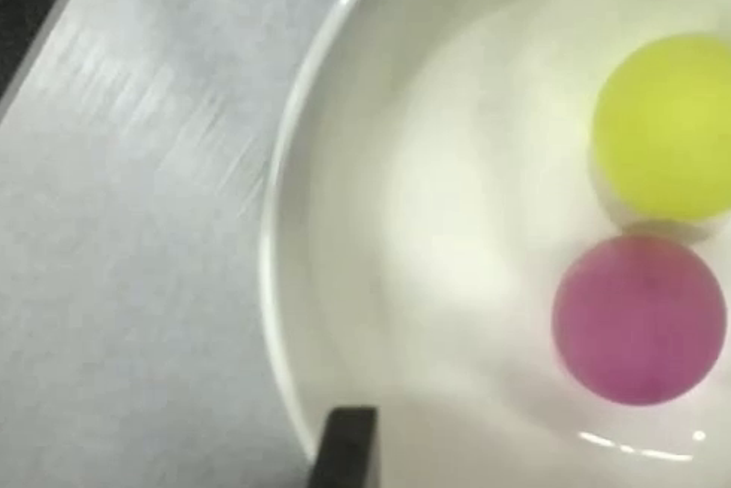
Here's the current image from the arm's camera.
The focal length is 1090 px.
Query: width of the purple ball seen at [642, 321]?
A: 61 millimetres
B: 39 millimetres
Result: B
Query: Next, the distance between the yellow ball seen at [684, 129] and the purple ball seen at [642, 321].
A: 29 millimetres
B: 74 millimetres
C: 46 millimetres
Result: C
